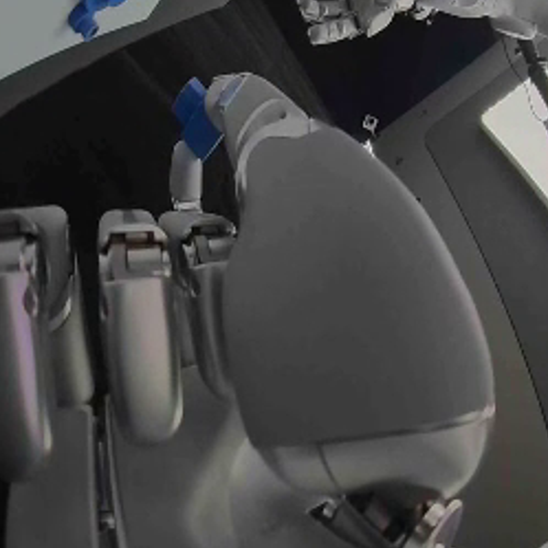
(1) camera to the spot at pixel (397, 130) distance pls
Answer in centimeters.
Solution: ~283.6 centimeters
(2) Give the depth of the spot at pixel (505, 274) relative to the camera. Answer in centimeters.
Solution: ~132.6 centimeters
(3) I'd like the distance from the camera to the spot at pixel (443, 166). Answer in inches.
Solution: ~81.2 inches
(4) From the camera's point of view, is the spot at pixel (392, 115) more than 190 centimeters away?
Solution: yep
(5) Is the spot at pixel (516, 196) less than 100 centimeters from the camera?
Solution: nope
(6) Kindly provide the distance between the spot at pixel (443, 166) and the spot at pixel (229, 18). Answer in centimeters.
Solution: ~181.2 centimeters
